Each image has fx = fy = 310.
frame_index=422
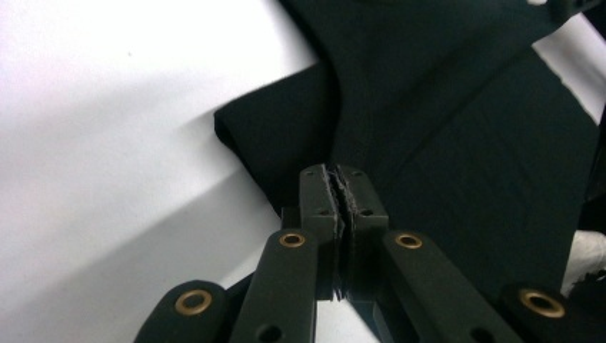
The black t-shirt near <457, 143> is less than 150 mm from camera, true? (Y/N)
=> N
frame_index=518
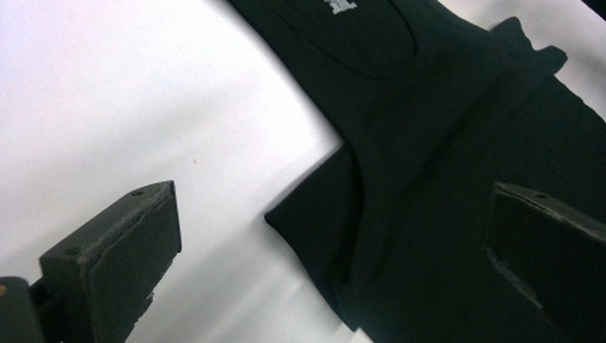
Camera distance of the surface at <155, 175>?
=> ~167 mm
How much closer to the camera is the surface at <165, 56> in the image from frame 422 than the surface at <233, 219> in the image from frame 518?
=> 31 mm
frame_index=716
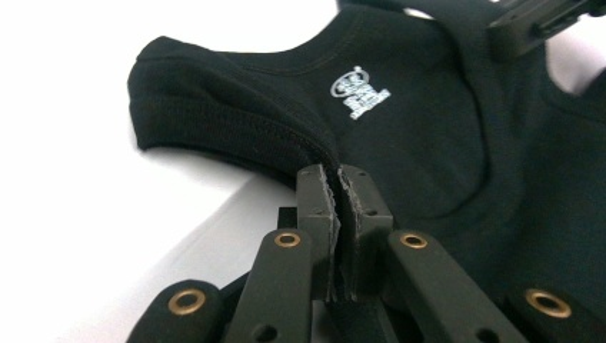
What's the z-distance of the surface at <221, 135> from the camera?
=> ~106 mm
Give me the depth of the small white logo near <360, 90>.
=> ~161 mm
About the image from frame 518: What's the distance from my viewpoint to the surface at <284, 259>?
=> ~171 mm
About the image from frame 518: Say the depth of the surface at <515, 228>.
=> ~79 mm
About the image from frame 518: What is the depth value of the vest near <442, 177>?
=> ~230 mm
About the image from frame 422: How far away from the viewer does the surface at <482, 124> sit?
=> ~232 mm
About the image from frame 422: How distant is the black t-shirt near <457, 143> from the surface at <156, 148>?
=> ~186 mm
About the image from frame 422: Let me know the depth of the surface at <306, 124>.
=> ~153 mm
